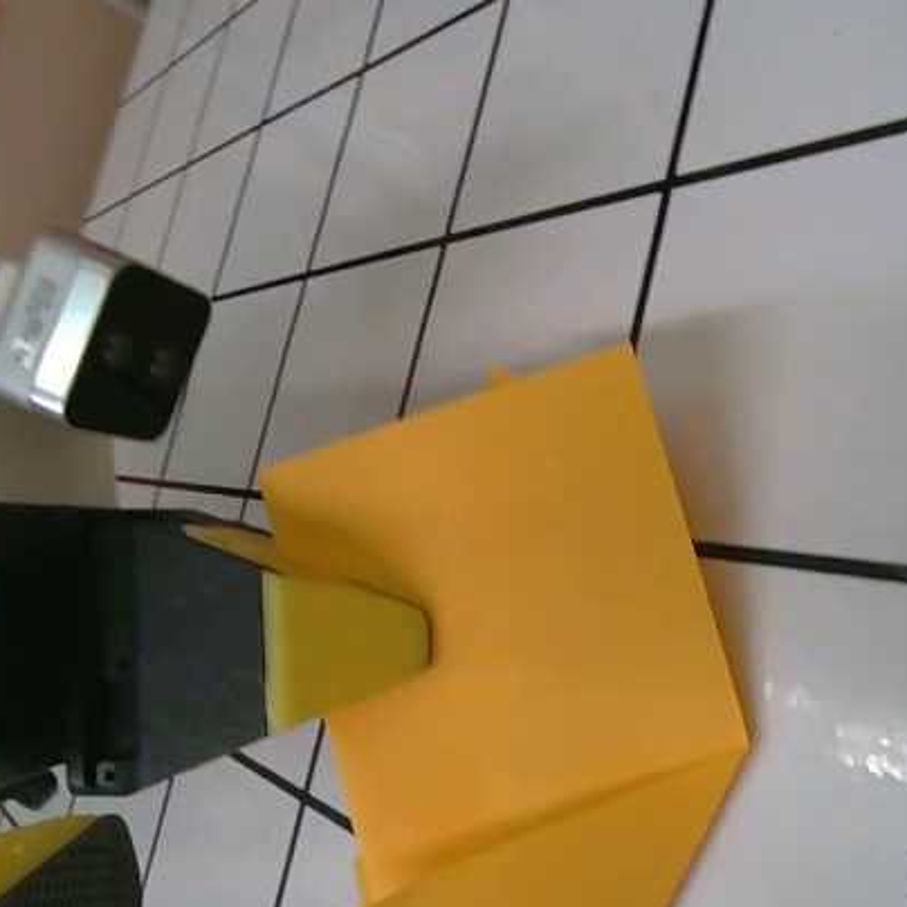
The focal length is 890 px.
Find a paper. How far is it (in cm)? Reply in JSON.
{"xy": [537, 784], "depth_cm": 19.6}
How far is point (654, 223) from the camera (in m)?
0.244
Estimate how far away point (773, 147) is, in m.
0.220
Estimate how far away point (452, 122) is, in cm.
33.3
